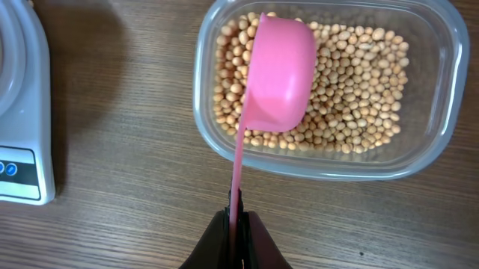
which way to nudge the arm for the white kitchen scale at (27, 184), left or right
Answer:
left
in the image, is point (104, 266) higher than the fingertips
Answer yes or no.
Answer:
no
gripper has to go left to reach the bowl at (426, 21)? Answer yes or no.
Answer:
no
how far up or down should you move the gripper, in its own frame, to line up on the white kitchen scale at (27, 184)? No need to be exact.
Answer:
down: 7cm
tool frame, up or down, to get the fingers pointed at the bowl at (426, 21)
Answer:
up
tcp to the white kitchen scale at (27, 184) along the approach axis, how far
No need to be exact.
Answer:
~12cm
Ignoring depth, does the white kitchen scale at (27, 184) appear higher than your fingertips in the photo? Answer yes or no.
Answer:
yes
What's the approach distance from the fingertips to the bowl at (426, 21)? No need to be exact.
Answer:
~9cm
